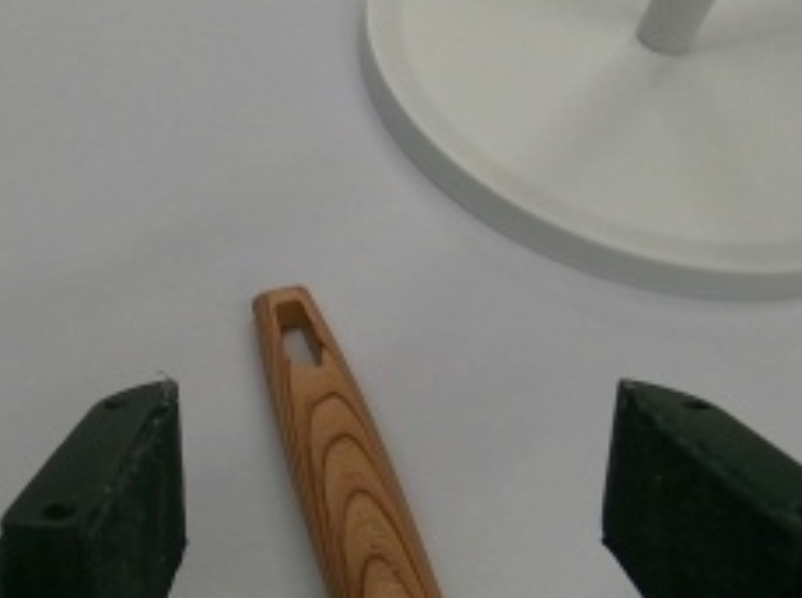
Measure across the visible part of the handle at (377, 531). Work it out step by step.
Actual span ≈ 2.1 cm
Endpoints: (316, 553), (412, 520)
Span in the image = √((412 - 316)² + (553 - 520)²) = 102 px
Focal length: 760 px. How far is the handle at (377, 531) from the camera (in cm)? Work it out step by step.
Distance = focal length × actual span / span in the image = 760 × 2.1 / 102 = 15.6 cm
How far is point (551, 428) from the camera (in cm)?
19.3
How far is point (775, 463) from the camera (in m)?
0.080
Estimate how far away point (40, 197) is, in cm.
22.0
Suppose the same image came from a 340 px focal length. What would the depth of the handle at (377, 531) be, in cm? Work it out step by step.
Distance = focal length × actual span / span in the image = 340 × 2.1 / 102 = 7.0 cm
